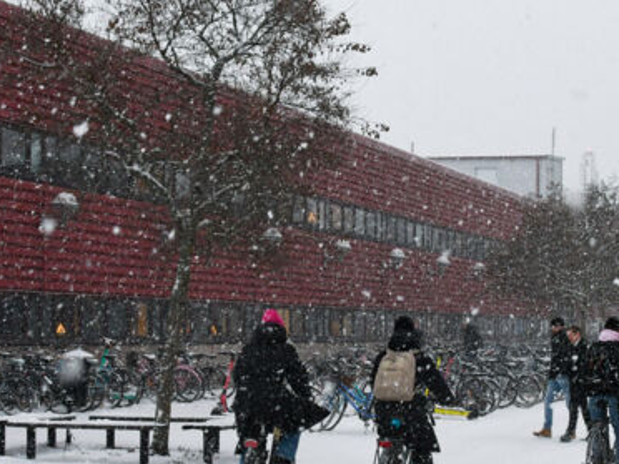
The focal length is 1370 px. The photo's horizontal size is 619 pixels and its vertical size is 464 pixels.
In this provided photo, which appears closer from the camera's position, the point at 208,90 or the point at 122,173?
the point at 208,90

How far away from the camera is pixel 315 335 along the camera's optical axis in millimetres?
40465

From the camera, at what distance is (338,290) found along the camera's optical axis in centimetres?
4159

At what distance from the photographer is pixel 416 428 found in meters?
10.7

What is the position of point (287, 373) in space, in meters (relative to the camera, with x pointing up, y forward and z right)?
(-1.12, 10.88, -0.18)

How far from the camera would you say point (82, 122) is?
55.9 feet

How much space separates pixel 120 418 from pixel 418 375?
684 centimetres

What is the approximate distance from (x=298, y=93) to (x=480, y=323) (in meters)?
38.6

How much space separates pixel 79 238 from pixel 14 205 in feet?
7.95

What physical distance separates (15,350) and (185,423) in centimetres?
1058

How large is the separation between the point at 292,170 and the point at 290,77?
126 centimetres

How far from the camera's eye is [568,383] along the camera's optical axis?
19611 millimetres

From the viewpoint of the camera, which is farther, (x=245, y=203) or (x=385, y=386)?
(x=245, y=203)

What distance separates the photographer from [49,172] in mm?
26910

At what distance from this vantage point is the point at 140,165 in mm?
17079

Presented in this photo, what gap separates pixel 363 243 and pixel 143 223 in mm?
13973

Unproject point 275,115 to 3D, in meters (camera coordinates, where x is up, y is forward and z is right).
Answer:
(1.44, 17.06, -0.42)

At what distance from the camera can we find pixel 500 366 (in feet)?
90.1

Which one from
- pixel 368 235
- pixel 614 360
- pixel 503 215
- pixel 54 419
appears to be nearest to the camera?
pixel 614 360

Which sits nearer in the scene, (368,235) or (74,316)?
(74,316)

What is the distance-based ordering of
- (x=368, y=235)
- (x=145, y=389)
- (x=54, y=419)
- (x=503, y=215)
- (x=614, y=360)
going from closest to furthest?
(x=614, y=360) → (x=54, y=419) → (x=145, y=389) → (x=368, y=235) → (x=503, y=215)

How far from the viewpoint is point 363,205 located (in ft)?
141

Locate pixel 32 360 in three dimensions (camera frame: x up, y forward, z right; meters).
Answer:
(-2.21, 23.96, -4.77)
